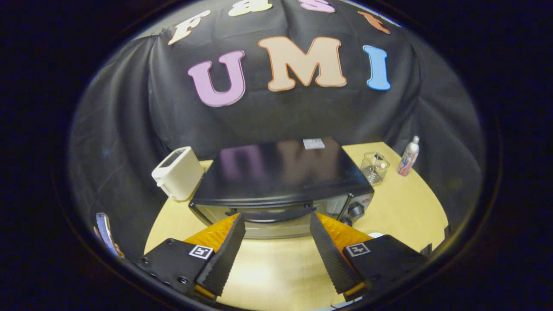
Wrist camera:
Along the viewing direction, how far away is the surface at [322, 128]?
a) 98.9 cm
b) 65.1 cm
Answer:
b
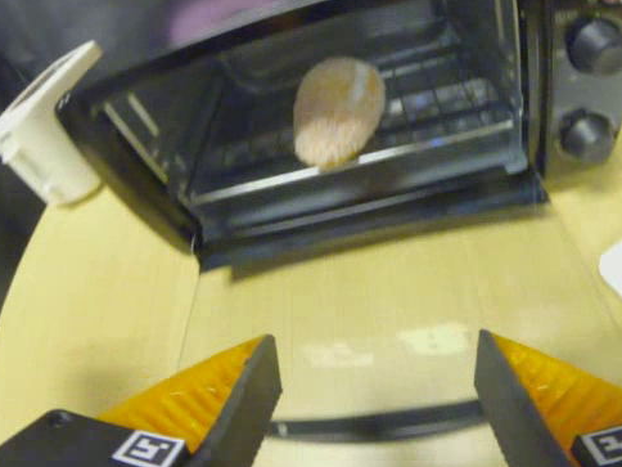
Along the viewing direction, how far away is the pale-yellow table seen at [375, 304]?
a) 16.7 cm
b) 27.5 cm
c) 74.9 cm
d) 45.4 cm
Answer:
b
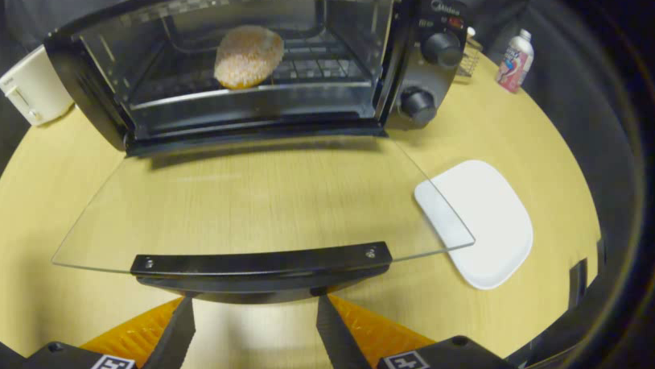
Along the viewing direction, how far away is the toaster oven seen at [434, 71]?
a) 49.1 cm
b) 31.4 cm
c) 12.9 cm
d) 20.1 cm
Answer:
d
